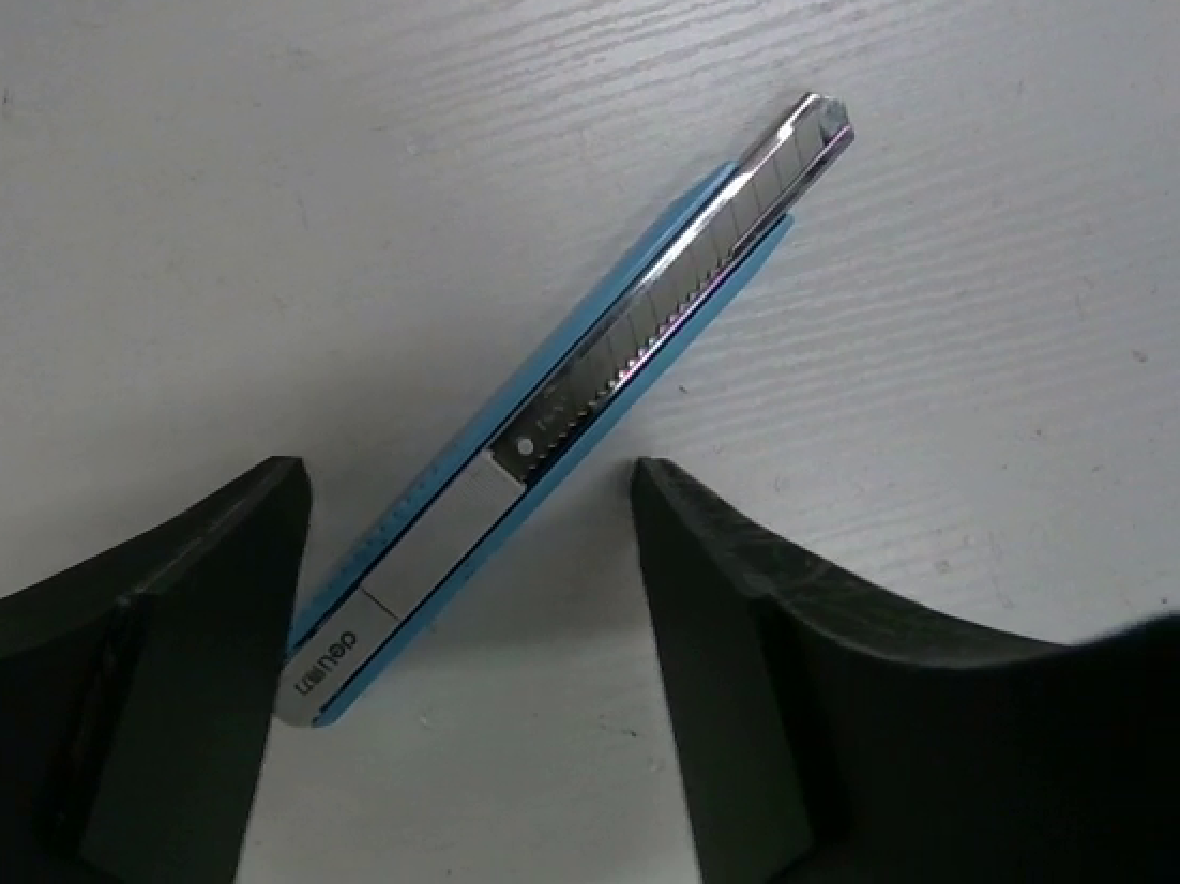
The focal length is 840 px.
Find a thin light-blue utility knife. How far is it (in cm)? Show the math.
Pixel: (560, 414)
Opposite edges: (519, 372), (594, 442)
Span in pixels = sqrt((594 - 519)^2 + (442 - 372)^2) = 103 px
True span ≈ 1.8 cm
Distance from the camera = focal length * true span / span in pixels = 840 * 1.8 / 103 = 14.7 cm
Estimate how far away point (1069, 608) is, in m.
0.15
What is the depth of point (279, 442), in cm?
15.1
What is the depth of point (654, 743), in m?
0.16
